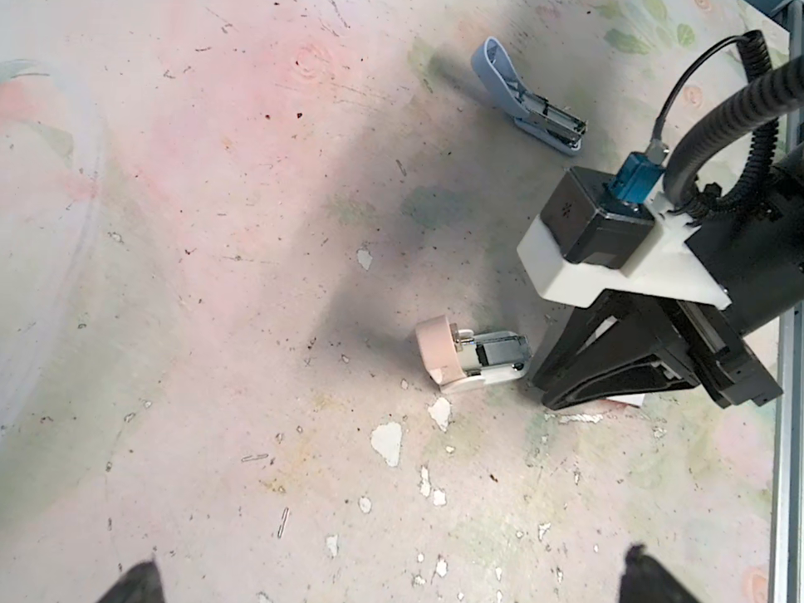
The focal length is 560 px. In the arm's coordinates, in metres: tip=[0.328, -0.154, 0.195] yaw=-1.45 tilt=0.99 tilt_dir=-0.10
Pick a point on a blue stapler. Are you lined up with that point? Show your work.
Blue stapler: at (528, 103)
Spot straight below the gripper: (256, 580)
Error right in the image ≈ 0.169 m
Error up in the image ≈ 0.289 m
Image right, in the arm's axes = (cos(yaw), sin(yaw)) = (cos(-1.45), sin(-1.45)) = (0.121, -0.993)
Image up, in the arm's axes = (-sin(yaw), cos(yaw)) = (0.993, 0.121)
Move = error right * image right + error up * image up = 0.169 * (0.121, -0.993) + 0.289 * (0.993, 0.121) = (0.307, -0.133) m
Goal = tip + move = (0.328, -0.154) + (0.307, -0.133) = (0.635, -0.287) m
Distance to move = sqrt(0.307^2 + (-0.133)^2) = 0.335 m
Lined up (within 0.02 m)? 0.335 >= 0.02, so no
